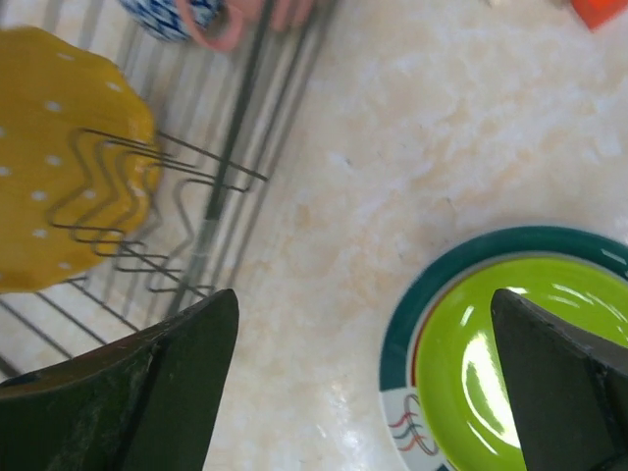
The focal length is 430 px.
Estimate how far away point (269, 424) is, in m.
0.35
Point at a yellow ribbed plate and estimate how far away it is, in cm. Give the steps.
Location: (53, 176)
Opposite edges: (59, 40), (59, 282)
Size in the image = 282 - 40 = 242 px
Physical size ≈ 18.9 cm
Depth = focal length · physical size / size in the image = 430 · 18.9 / 242 = 33.6 cm
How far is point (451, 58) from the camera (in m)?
0.30
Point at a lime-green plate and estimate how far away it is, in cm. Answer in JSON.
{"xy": [605, 288], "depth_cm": 24.0}
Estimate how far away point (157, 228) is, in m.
0.40
